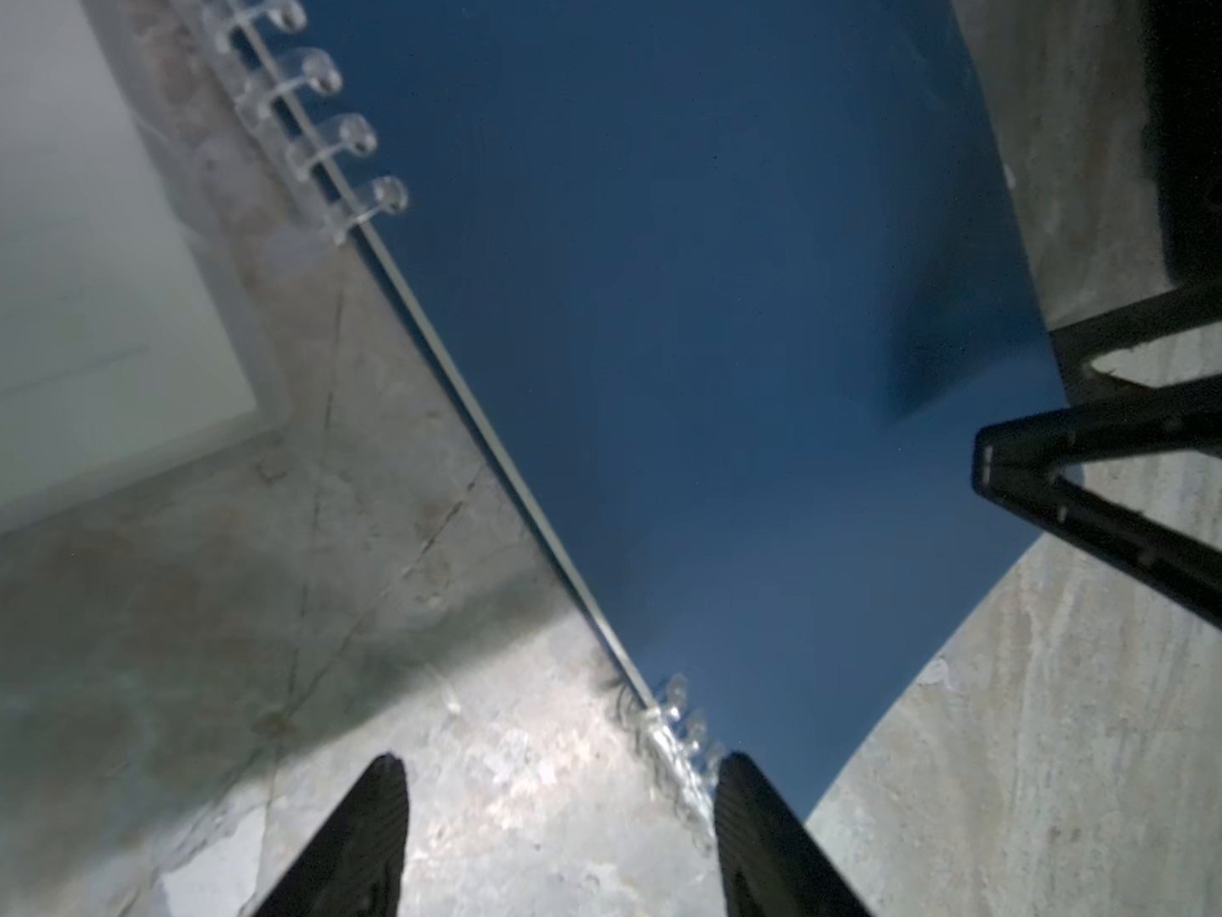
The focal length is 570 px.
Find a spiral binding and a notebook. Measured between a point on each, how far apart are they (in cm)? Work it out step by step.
Spiral binding: pixel (246, 2), depth ≈ 9.3 cm
Notebook: pixel (685, 234), depth ≈ 12.4 cm
Offset across the image ≈ 8.2 cm
Depth offset = 12.4 - 9.3 = 3.1 cm
Distance = √(offset across the image² + depth offset²) = √(8.2² + 3.1²) = 8.8 cm
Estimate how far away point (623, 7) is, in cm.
11.5
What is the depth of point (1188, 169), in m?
0.186
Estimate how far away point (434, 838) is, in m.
0.118
